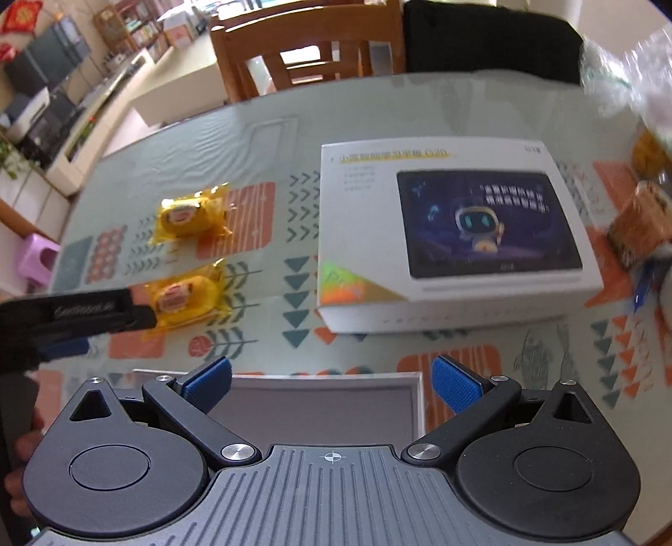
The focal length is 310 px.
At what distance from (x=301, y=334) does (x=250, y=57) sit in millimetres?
599

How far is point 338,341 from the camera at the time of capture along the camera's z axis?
0.953 feet

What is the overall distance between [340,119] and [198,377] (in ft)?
1.40

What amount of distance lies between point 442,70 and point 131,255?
653 mm

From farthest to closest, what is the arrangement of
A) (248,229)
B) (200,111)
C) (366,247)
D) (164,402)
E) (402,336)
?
(200,111)
(248,229)
(402,336)
(366,247)
(164,402)

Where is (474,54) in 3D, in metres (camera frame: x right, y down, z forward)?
(0.290, -0.471, 0.457)

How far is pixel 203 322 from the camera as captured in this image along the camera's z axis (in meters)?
0.32

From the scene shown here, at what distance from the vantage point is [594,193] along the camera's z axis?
0.30m

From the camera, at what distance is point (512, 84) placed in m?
0.41

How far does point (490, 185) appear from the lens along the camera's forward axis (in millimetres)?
248

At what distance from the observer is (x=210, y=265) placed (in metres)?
0.33

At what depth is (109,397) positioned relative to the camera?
0.07 metres

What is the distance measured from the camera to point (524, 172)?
0.814 feet

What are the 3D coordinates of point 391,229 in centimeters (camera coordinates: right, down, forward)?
(4.8, -4.6, 24.5)

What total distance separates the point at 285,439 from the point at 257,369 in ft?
0.24

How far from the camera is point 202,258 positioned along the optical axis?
355 mm

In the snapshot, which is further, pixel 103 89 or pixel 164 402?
pixel 103 89

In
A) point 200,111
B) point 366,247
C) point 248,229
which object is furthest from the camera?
point 200,111

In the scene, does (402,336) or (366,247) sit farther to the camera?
(402,336)

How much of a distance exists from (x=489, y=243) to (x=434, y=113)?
280mm

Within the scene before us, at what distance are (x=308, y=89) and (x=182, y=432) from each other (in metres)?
0.55

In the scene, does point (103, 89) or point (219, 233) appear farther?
point (103, 89)

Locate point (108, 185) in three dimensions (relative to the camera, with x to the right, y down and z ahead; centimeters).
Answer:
(-43.1, -19.6, 47.2)
